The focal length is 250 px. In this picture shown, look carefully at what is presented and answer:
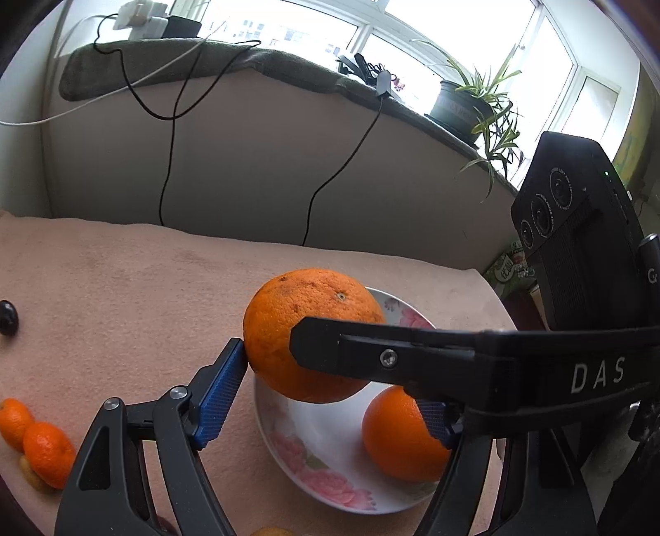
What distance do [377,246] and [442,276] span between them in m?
0.173

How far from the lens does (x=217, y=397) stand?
0.077 meters

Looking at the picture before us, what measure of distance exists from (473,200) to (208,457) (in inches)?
24.68

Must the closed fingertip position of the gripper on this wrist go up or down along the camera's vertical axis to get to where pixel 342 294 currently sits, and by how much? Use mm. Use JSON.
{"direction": "up", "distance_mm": 26}

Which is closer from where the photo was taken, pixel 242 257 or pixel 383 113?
pixel 242 257

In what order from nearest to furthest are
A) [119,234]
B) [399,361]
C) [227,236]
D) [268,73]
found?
[399,361]
[119,234]
[268,73]
[227,236]

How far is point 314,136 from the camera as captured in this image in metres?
0.317

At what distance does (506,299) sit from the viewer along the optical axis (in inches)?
27.89

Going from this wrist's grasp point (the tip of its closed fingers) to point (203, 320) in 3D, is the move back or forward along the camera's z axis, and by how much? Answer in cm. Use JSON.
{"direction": "forward", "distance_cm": 4.3}

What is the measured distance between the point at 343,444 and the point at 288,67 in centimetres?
39.3

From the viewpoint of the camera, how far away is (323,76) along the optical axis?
0.260 metres

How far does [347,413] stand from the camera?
0.162 m

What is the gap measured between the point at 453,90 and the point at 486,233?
1.310 feet

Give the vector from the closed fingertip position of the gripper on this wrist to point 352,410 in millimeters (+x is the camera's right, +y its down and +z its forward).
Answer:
(20, 64, 35)

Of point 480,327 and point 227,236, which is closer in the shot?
point 480,327

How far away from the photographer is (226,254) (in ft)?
0.750

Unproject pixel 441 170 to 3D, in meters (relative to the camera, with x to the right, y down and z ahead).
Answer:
(0.221, -0.197, 0.413)

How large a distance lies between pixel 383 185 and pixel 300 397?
15.23 inches

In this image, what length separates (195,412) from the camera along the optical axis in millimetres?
64

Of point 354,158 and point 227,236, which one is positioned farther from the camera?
point 227,236

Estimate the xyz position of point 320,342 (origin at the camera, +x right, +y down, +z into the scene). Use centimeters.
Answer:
(-0.1, 2.3, 8.2)

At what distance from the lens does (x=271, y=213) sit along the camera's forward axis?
0.385m

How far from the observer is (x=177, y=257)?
201 millimetres

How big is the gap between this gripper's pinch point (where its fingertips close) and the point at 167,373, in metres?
0.108

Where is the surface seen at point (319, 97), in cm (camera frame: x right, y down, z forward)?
(-0.7, -23.6, 27.9)

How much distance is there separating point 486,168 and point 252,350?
0.559 m

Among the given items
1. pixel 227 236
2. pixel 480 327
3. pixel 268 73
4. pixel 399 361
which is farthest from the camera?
pixel 227 236
